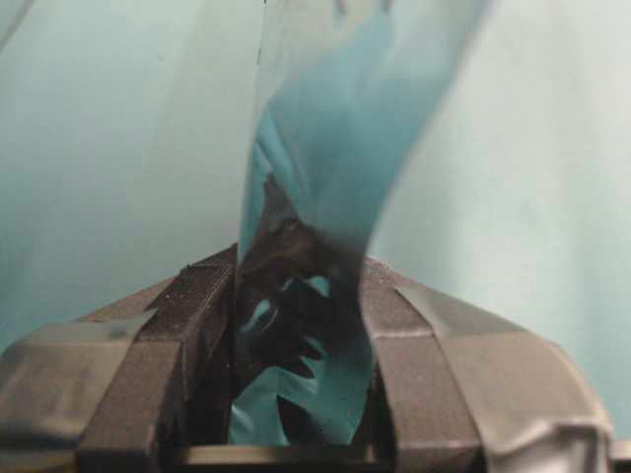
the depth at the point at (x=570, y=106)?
About 9.3 in
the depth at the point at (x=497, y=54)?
About 9.7 in
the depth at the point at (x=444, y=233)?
About 7.7 in
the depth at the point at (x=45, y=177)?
About 7.3 in
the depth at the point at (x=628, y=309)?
About 7.6 in
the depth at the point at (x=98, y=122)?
About 7.9 in
